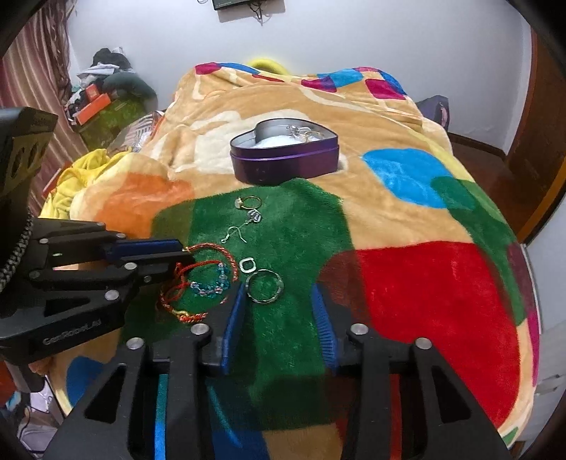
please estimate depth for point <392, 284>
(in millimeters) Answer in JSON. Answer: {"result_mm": 112}
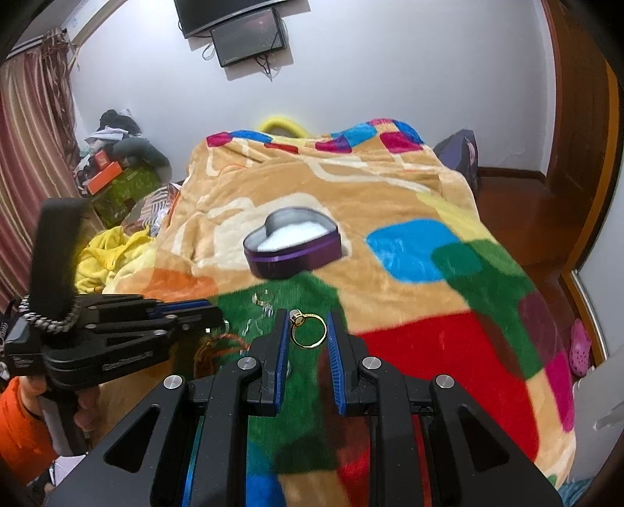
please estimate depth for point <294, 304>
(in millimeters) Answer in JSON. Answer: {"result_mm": 214}
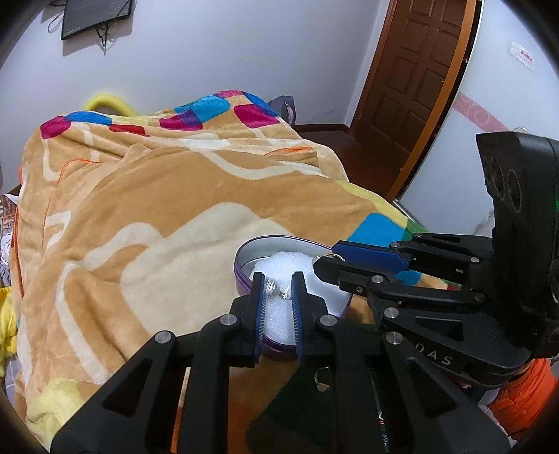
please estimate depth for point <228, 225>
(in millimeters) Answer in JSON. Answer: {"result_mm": 219}
